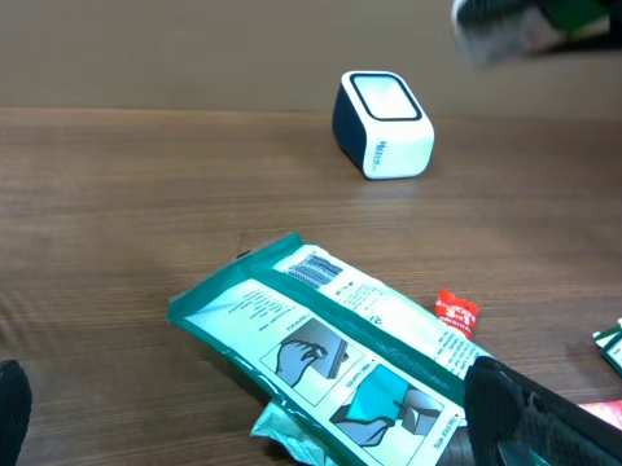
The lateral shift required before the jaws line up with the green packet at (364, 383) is 6.2 cm to the right.
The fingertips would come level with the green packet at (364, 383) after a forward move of 9.5 cm.
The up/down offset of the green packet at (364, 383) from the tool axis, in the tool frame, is 9.8 cm down.
